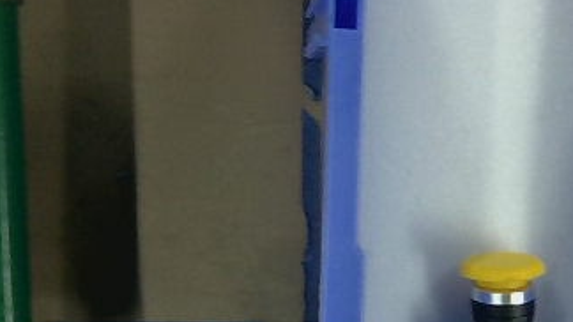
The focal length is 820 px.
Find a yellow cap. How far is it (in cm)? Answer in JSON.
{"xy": [496, 269], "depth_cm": 36.5}
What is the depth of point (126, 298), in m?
0.414
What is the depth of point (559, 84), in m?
0.389
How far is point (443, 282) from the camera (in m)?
0.394
